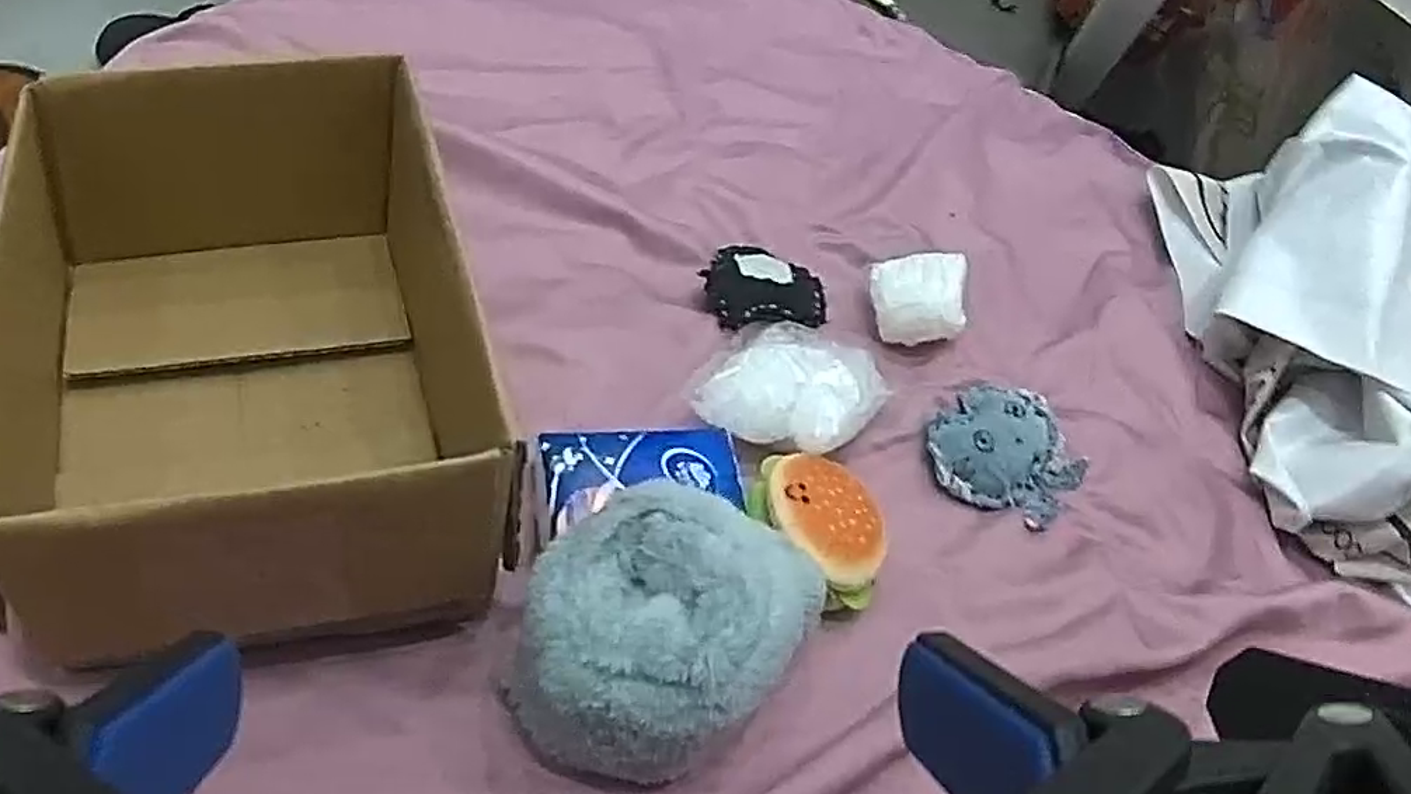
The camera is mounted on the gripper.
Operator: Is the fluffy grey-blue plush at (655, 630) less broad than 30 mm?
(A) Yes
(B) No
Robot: (B)
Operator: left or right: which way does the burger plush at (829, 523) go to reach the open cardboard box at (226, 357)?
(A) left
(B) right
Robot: (A)
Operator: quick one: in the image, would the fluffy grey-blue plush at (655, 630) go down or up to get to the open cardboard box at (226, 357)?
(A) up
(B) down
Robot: (A)
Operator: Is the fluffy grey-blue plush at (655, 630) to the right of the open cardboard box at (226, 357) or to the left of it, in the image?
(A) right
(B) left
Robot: (A)
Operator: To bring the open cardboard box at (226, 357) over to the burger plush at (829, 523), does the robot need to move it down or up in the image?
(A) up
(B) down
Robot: (B)
